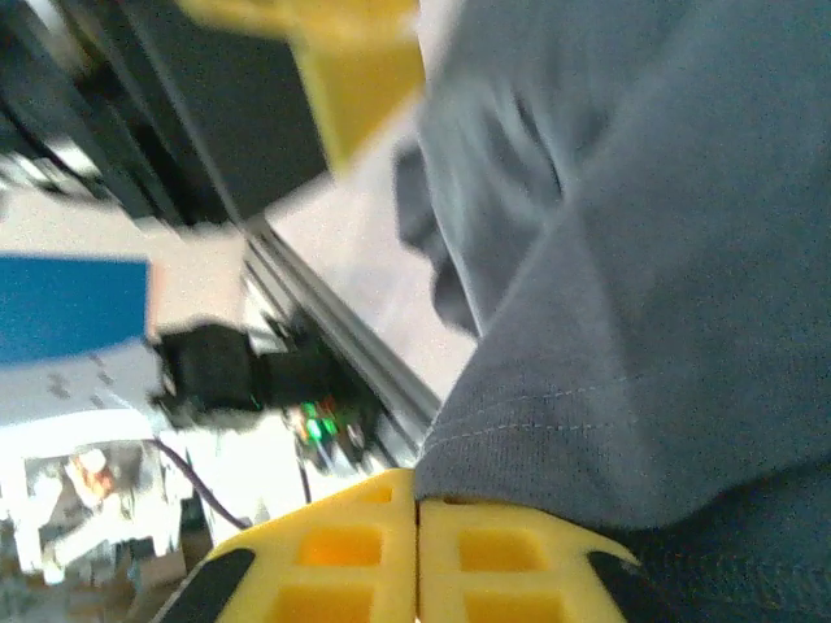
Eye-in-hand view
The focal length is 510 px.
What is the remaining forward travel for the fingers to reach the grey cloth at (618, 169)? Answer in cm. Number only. 9.1
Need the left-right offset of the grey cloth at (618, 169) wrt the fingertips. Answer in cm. right: 6.1
